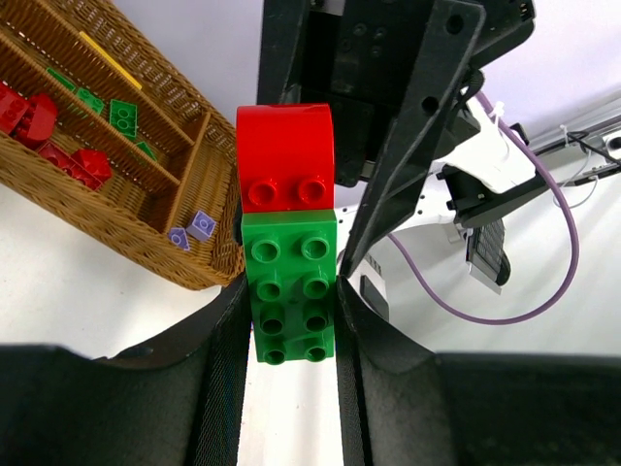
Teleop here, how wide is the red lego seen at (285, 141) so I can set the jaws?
30 millimetres
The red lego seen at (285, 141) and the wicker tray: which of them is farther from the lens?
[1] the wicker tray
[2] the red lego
[1]
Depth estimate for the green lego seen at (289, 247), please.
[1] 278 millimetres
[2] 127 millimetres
[2]
